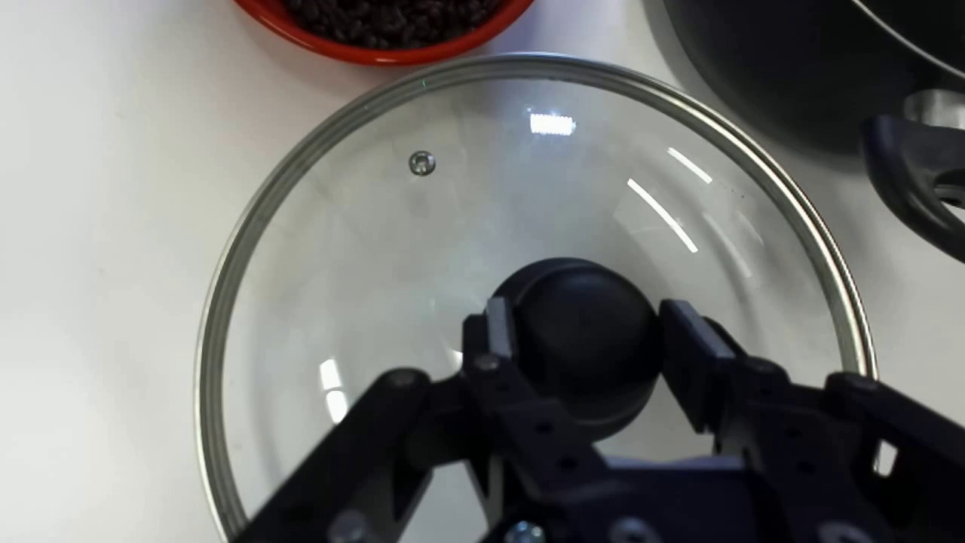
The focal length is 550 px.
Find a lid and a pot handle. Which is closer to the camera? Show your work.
Lid: at (521, 159), depth ≈ 23.9 cm
Pot handle: at (913, 149), depth ≈ 20.4 cm
Compare the depths: 20.4 < 23.9
Closer: pot handle
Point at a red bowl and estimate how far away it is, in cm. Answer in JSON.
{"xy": [494, 25], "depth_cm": 23.6}
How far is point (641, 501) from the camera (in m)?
0.08
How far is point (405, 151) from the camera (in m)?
0.23
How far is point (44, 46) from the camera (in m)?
0.27
